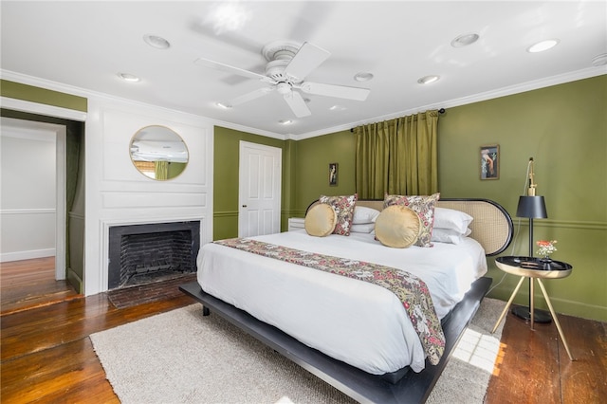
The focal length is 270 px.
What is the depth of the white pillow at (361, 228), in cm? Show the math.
Edges: (350, 229), (374, 228)
True size ~ 29.8 cm
Apparent size = sqrt((374 - 350)**2 + (229 - 228)**2) = 24 px
Depth = focal length * true size / apparent size = 270 * 29.8 / 24 = 335.2 cm
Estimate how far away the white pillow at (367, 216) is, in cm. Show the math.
Edges: (353, 212), (380, 212)
True size ~ 33.8 cm
Apparent size = 380 - 353 = 27 px
Depth = focal length * true size / apparent size = 270 * 33.8 / 27 = 338.0 cm
